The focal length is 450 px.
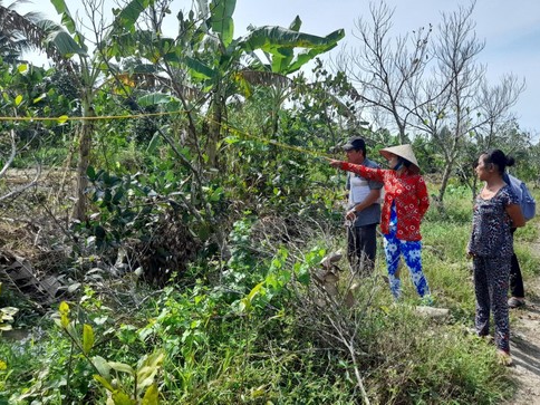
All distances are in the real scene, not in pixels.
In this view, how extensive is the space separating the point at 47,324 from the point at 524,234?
8.36 meters

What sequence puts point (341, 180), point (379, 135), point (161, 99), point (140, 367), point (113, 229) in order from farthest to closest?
1. point (379, 135)
2. point (341, 180)
3. point (161, 99)
4. point (113, 229)
5. point (140, 367)

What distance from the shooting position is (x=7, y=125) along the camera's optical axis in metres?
5.10

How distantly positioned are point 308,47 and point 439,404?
3.63m

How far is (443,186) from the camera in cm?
1054

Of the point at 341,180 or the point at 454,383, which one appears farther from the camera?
the point at 341,180

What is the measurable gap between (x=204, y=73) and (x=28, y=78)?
240cm

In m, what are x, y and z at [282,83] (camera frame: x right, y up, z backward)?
(0.21, 1.89, -7.20)

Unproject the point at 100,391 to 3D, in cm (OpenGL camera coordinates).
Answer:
(-80, -90, -218)

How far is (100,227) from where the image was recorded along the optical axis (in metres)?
4.08

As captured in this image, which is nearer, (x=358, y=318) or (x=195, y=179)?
(x=358, y=318)

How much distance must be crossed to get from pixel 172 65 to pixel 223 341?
8.34ft

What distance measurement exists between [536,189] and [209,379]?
2773cm

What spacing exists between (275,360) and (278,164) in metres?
4.26

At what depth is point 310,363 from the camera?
8.61 ft

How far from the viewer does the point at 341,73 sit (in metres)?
8.28

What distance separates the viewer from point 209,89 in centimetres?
454

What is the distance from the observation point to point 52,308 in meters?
4.20

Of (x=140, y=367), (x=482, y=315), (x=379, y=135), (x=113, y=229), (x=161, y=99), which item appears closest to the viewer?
(x=140, y=367)

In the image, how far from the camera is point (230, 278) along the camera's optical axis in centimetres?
322

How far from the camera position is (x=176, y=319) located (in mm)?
2667

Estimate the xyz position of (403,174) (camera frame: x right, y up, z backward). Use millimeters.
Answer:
(1133, 237, -3828)

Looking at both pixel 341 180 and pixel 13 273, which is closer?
pixel 13 273
